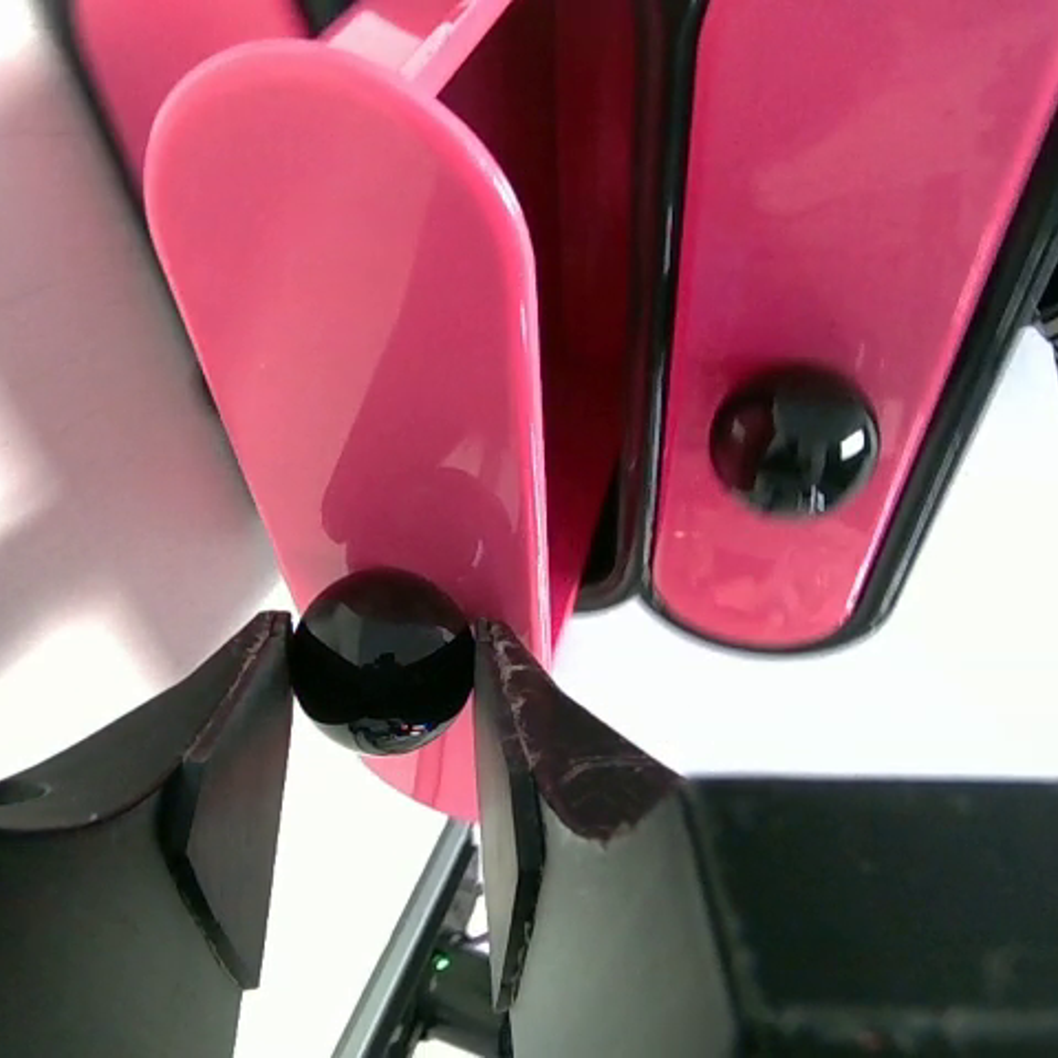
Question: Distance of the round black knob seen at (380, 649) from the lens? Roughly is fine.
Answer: About 5 inches.

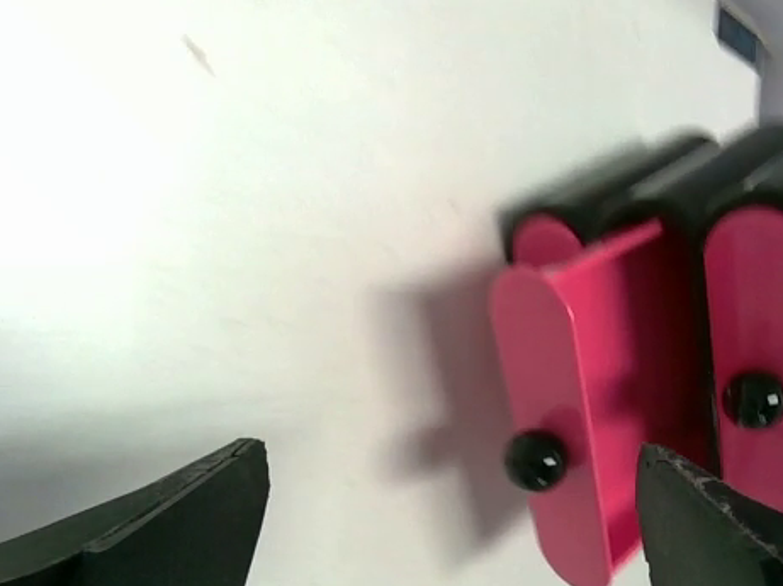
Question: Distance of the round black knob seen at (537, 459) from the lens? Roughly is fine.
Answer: About 12 inches.

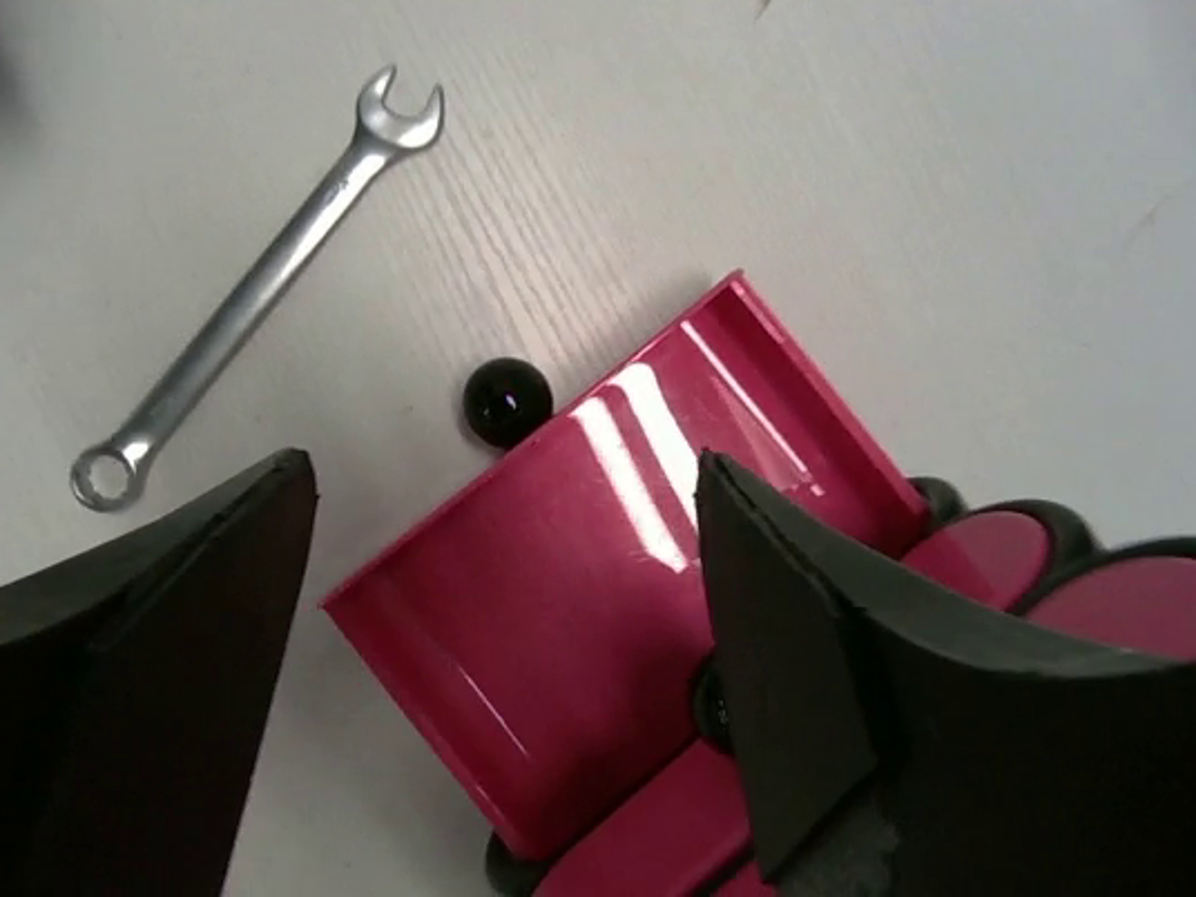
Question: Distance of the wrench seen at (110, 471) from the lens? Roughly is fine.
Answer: About 12 inches.

